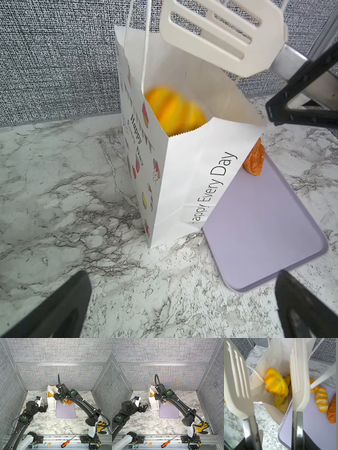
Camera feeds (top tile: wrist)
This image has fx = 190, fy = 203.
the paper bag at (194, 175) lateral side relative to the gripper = Right.
